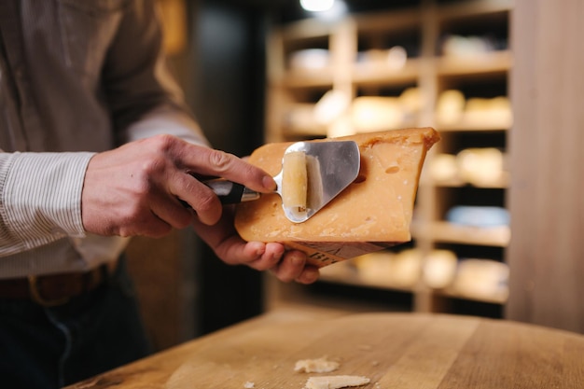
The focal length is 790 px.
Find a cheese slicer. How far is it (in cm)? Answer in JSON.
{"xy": [304, 178], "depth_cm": 68.6}
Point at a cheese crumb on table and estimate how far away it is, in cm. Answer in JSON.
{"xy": [316, 366], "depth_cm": 71.4}
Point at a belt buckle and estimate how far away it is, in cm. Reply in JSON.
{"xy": [39, 296], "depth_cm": 78.6}
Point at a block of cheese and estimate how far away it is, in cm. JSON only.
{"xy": [353, 206], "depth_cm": 68.1}
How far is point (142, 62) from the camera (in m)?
0.91
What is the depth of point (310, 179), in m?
0.69
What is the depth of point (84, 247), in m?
0.80
